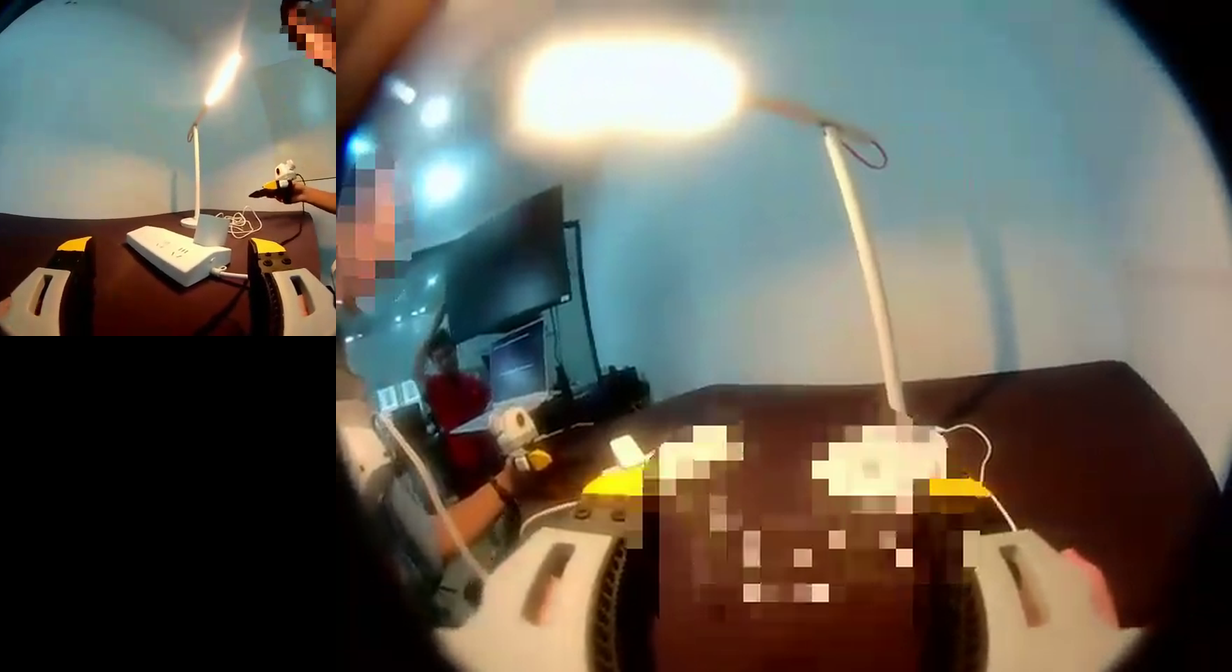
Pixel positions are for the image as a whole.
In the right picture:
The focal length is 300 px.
How much is the distance from the lamp seen at (866,266) to the spot at (636,134)? No need to be exact. Write numbers in words.

Sixty-seven inches.

I'd like the distance from the camera to the spot at (940,249). No need to be exact. Write numbers in words.

Nineteen inches.

What's the camera depth reading for the spot at (699,301)? No need to be exact. Write numbers in words.

Forty inches.

quick q: the lamp seen at (866,266) under 5 inches from the cam?

No.

Is the spot at (689,280) out past 60 inches from the camera?

No.

